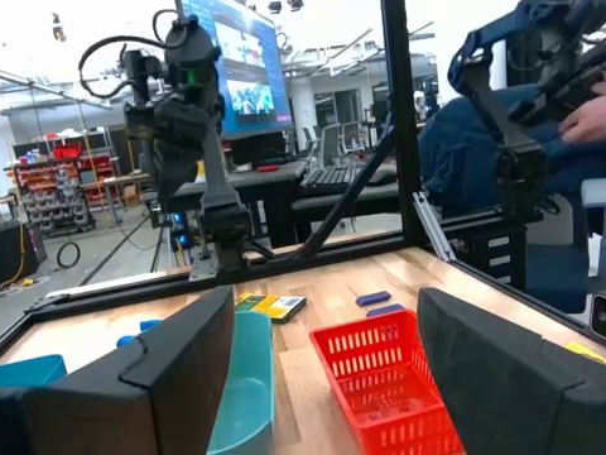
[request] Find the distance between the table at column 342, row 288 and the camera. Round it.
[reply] 62 centimeters
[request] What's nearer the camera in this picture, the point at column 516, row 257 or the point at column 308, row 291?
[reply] the point at column 308, row 291
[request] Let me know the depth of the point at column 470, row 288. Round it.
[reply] 56 centimeters
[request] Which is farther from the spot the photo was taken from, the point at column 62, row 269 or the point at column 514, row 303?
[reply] the point at column 62, row 269
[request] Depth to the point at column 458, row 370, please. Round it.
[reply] 9 centimeters
